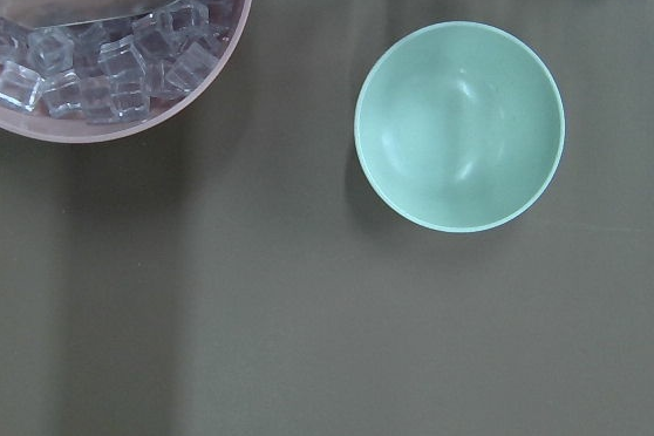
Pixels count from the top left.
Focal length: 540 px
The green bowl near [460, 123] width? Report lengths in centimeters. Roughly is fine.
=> 14 centimeters.
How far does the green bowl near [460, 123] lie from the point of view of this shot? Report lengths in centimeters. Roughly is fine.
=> 40 centimeters.
